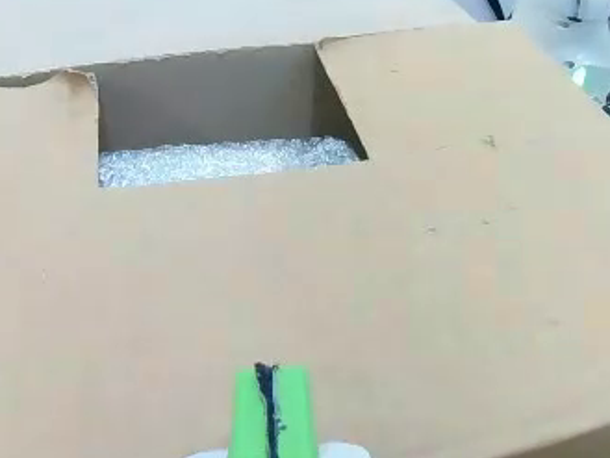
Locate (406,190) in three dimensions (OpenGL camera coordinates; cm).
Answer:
(3.7, 1.4, -24.2)

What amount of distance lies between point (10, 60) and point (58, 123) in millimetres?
83

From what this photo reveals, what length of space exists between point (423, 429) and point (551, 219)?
10.3 centimetres

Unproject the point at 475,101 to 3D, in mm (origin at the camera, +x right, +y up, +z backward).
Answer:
(78, 57, -296)

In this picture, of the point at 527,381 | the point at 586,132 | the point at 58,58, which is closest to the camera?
the point at 527,381

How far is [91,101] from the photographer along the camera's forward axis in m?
0.293

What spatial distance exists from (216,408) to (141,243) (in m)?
0.072

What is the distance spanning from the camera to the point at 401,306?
0.198 m

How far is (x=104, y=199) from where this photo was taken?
231 millimetres

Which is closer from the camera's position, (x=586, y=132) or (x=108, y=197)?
(x=108, y=197)

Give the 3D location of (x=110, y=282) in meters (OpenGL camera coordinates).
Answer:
(-0.060, -0.017, -0.201)

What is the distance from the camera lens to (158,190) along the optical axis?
0.236 meters

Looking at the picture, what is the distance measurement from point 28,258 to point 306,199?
0.097 m

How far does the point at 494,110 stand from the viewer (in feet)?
0.952

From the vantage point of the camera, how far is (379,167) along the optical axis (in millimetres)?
251

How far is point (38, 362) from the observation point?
0.576 ft

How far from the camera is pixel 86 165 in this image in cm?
25.1

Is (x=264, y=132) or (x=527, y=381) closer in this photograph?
(x=527, y=381)

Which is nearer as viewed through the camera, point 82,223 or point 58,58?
point 82,223

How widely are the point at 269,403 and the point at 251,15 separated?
11.36 inches

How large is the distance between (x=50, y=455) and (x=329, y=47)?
250 millimetres

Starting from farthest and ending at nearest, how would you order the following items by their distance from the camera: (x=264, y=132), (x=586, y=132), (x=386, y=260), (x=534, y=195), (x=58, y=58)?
(x=264, y=132)
(x=58, y=58)
(x=586, y=132)
(x=534, y=195)
(x=386, y=260)

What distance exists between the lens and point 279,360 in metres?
0.181
